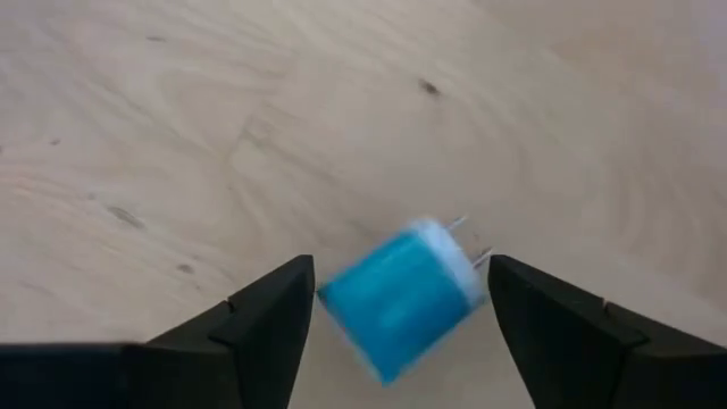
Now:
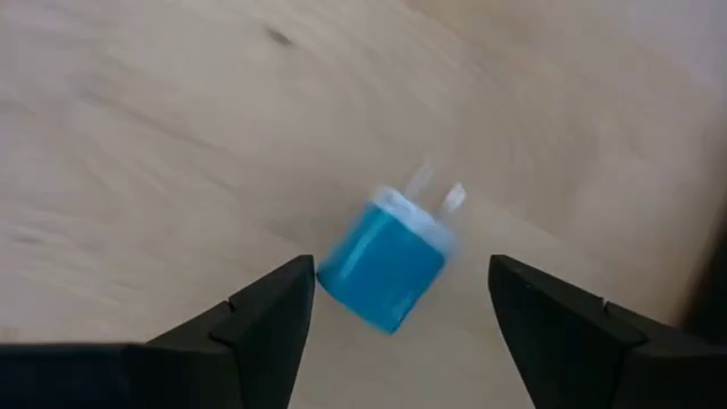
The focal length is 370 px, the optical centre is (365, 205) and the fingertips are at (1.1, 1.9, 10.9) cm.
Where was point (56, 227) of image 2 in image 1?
[206, 257]
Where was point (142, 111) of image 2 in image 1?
[294, 153]
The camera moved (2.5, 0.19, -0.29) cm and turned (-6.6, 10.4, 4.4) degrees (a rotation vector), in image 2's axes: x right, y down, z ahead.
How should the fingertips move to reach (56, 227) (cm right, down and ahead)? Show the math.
Same point in image 1: (206, 257)
Lens distortion: small
Corrected for the turn = (206, 257) rotated by (6.6, -10.4, -4.4) degrees = (125, 233)
Disparity in x = 125 - 56 = 69 px
Pixels from centre = 125 - 365 = -240 px
Depth = (focal length * move right - pixels from centre * move ahead) / disparity = (370 * 2.5 - (-240) * (-0.29)) / 69 = (925 - 69.6) / 69 = 855.4 / 69 = 12.4 cm
Right of the camera: about -10.5 cm
Down from the camera: about 0.8 cm
Offset = (right, down, depth) - fingertips = (-10.5, 0.8, 12.4) - (1.1, 1.9, 10.9) = (-11.6, -1.1, 1.5) cm
Is that point where the fingertips would close? no
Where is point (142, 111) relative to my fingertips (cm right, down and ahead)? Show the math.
Same point in image 1: (294, 153)
Lens distortion: small
Corrected for the turn = (294, 153) rotated by (6.6, -10.4, -4.4) degrees = (213, 113)
Disparity in x = 213 - 142 = 71 px
Pixels from centre = 213 - 365 = -152 px
Depth = (focal length * move right - pixels from centre * move ahead) / disparity = (370 * 2.5 - (-152) * (-0.29)) / 71 = (925 - 44.08) / 71 = 880.92 / 71 = 12.4 cm
Right of the camera = (x - centre x) * depth / focal length = (142 - 365) * 12.4 / 370 = -7.5 cm
Down from the camera = (y - centre y) * depth / focal length = (111 - 205) * 12.4 / 370 = -3.2 cm
Offset = (right, down, depth) - fingertips = (-7.5, -3.2, 12.4) - (1.1, 1.9, 10.9) = (-8.6, -5.1, 1.5) cm
Is that point where the fingertips would close? no
